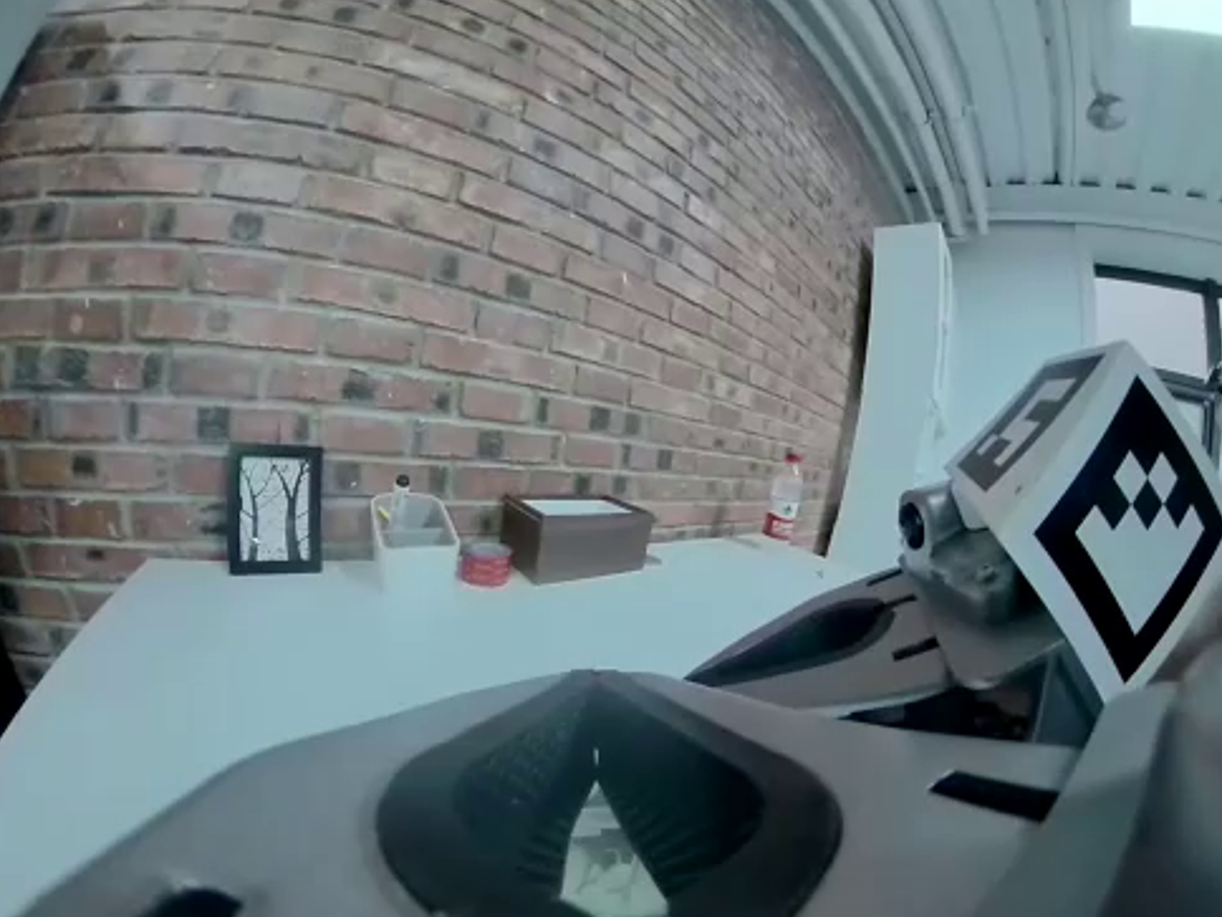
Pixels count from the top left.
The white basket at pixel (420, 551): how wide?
3.9 inches
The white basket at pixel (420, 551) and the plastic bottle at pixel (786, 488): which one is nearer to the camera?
The white basket
